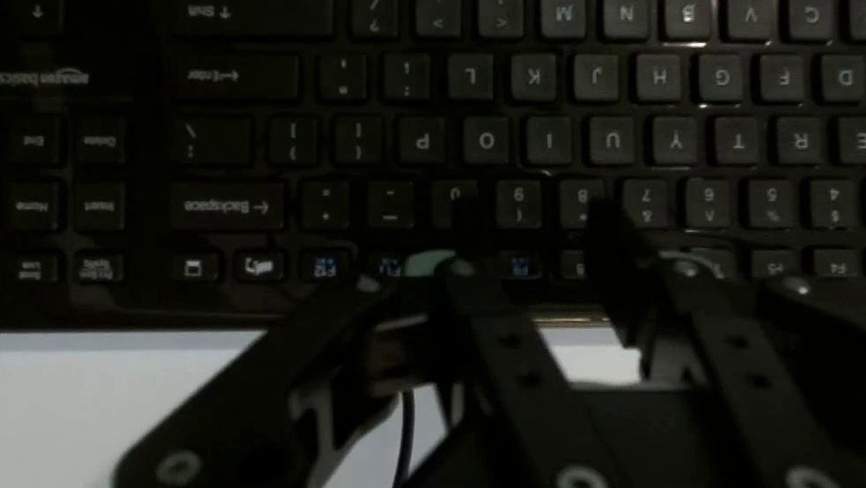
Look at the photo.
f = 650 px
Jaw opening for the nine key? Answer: roughly 0.6 inches
